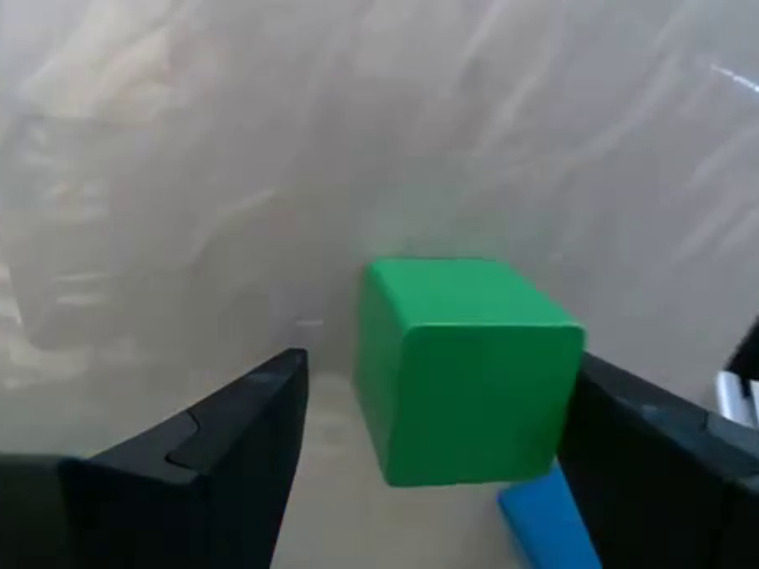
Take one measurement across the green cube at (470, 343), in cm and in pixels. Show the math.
Real span ≈ 4.0 cm
Edges: (470, 260), (470, 483)
Span in pixels = 483 − 260 = 223 px
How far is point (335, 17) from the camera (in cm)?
8.8
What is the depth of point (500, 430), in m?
0.086
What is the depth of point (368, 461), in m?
0.123
